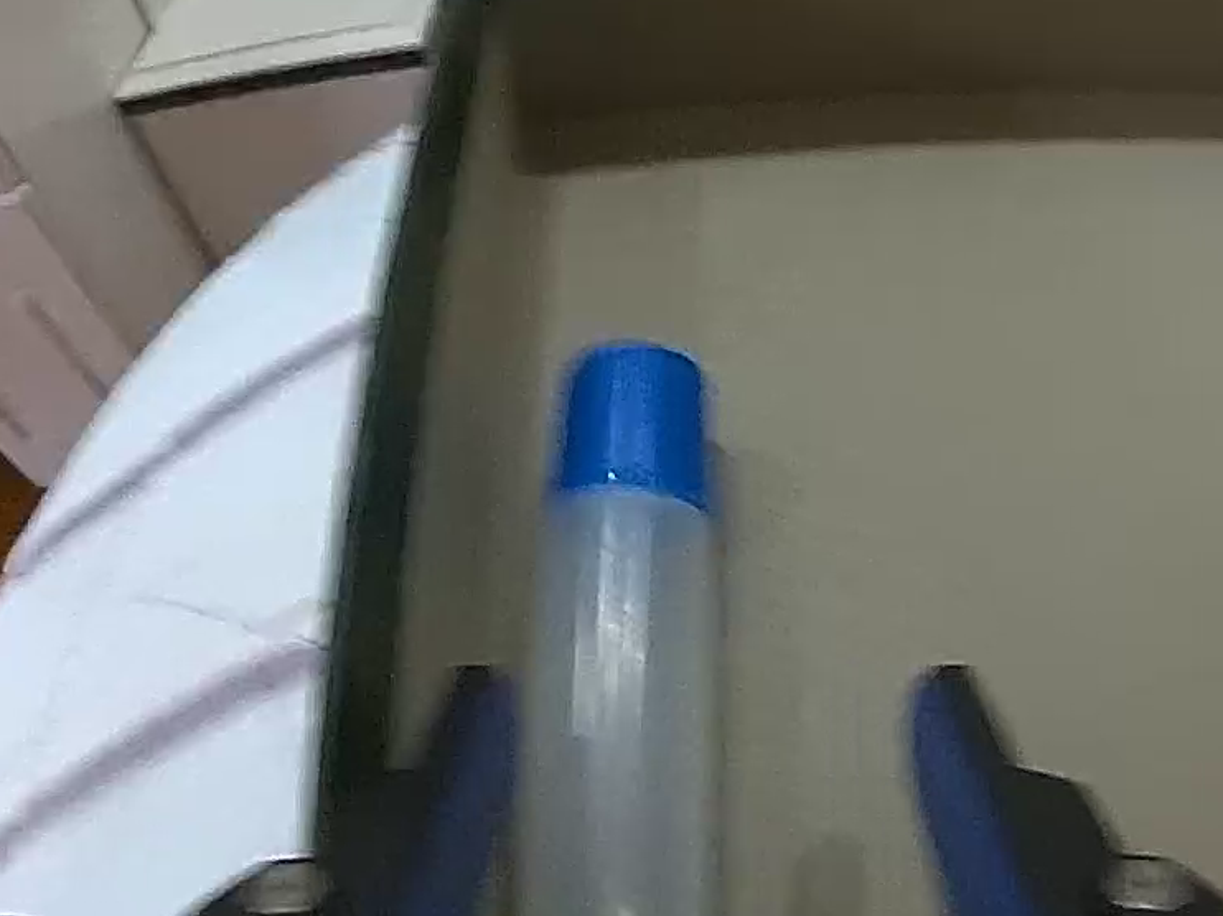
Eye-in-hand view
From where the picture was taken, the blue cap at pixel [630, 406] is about 16 centimeters away.
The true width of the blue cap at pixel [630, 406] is 2 centimeters.
